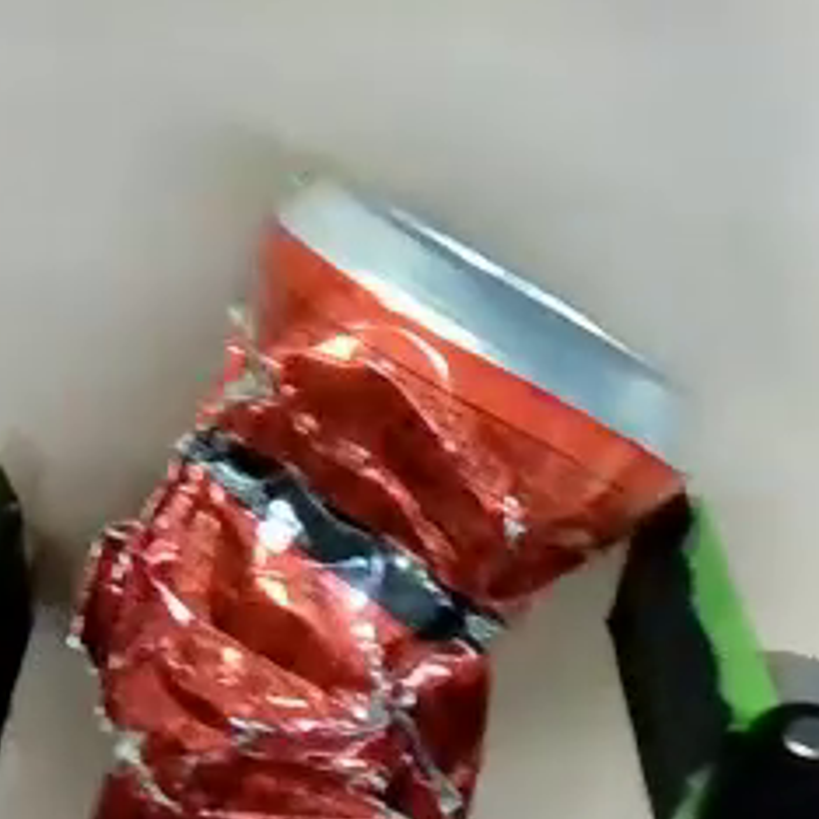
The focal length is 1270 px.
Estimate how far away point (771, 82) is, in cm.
15.5
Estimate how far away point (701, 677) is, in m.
0.113
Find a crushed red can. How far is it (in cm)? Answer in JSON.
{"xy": [348, 673], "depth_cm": 12.1}
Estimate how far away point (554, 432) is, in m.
0.123
